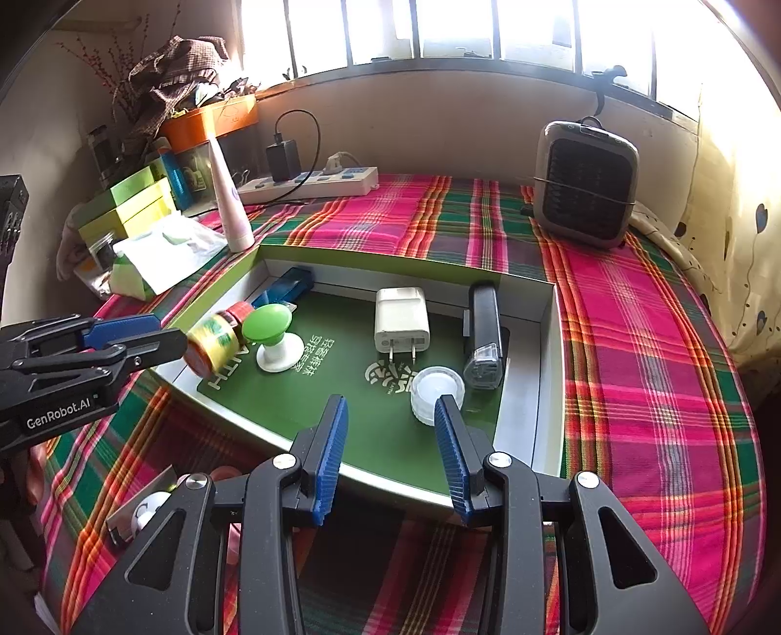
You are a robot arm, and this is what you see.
Operator: Before I do anything, I need to know how wide the white wall charger seen at [400, 309] is.
Robot: approx. 1.2 inches
Operator: Which one is less deep in the scene, the white wall charger seen at [400, 309] or the small translucent white cap seen at [435, 382]?
Robot: the small translucent white cap
